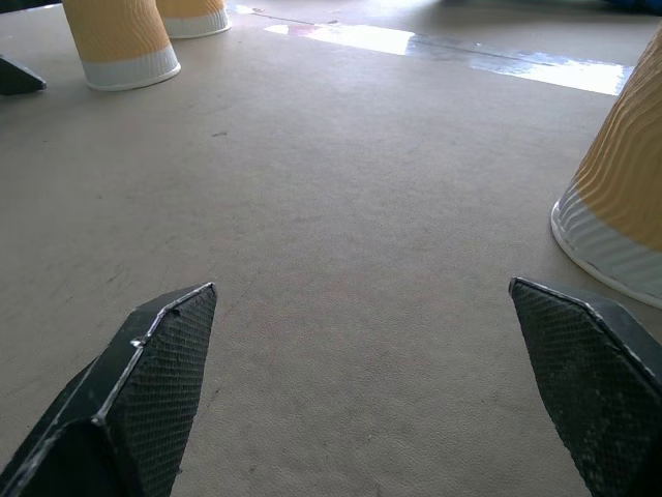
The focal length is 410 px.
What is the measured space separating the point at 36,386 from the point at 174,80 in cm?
25.5

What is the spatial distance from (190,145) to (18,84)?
0.189 metres

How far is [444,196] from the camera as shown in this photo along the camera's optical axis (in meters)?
0.182

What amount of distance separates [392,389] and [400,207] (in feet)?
0.282

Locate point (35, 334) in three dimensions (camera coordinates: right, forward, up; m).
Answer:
(-0.096, 0.134, -0.028)

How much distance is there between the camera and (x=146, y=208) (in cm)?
18.5

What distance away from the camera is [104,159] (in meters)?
0.221

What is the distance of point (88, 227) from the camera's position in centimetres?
17.7

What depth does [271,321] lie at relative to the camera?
0.135 meters

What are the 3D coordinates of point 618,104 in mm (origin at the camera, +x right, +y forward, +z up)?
(103, 144, 52)

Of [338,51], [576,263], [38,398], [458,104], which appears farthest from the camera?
[338,51]

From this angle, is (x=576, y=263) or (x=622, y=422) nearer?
(x=622, y=422)

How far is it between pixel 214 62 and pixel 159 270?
0.244 m

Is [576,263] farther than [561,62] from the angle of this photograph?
No

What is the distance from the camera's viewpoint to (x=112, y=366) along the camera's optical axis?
0.064m

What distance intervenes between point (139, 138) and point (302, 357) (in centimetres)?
18.1

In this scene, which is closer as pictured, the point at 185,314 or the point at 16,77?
the point at 185,314

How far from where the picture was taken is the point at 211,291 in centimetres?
9.9

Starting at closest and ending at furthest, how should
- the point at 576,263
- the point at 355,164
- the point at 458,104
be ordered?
the point at 576,263
the point at 355,164
the point at 458,104

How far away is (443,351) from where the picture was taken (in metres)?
0.124

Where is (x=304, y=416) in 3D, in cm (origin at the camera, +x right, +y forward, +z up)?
(-0.6, 11.1, -4.5)

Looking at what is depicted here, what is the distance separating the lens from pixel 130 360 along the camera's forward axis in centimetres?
6.4

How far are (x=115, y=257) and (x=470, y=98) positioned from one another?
222 mm
